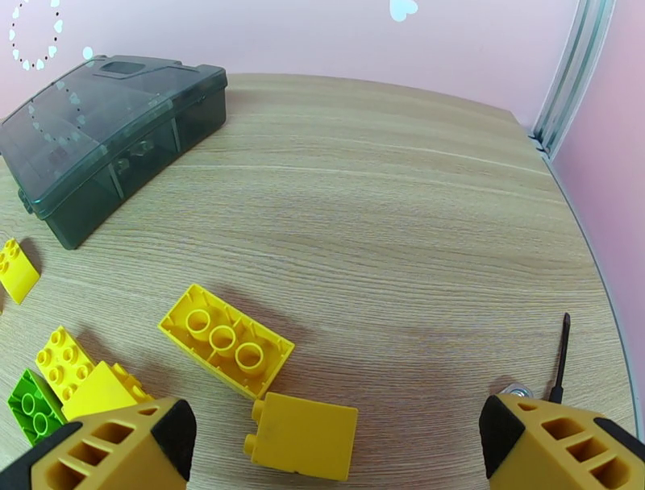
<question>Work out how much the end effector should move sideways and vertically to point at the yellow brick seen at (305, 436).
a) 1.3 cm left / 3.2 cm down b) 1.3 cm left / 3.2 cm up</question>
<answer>a) 1.3 cm left / 3.2 cm down</answer>
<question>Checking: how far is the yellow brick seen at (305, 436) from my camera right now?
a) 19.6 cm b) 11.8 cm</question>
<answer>b) 11.8 cm</answer>
